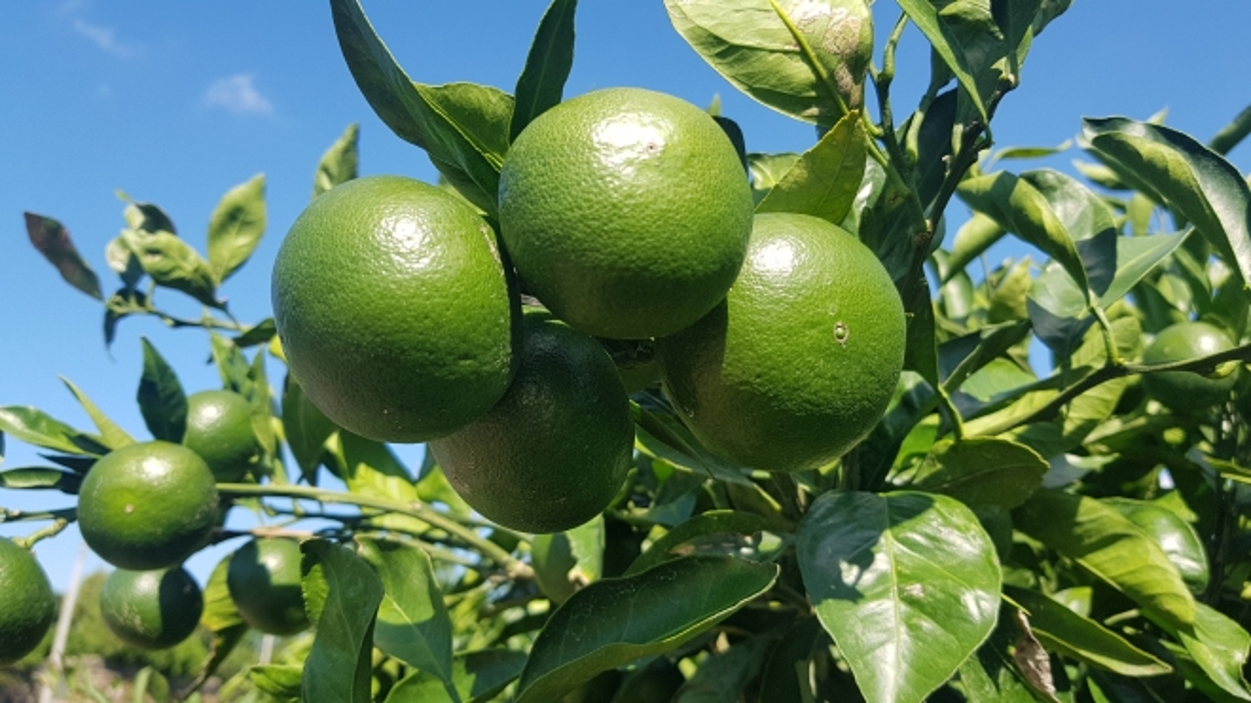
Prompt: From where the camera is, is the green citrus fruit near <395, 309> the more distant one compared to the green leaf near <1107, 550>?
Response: No.

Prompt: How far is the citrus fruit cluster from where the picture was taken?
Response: Around 33.5 cm.

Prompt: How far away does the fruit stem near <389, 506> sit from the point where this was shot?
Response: Around 62.8 cm.

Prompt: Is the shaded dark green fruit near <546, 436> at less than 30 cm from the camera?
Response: No.

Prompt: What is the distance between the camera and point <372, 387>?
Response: Around 33.6 cm.

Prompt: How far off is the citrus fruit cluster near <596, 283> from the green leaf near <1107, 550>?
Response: Around 24.9 cm.

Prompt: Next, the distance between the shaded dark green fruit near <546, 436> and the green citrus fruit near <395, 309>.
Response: Around 5.6 cm.

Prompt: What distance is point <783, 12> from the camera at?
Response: Around 39.0 cm.

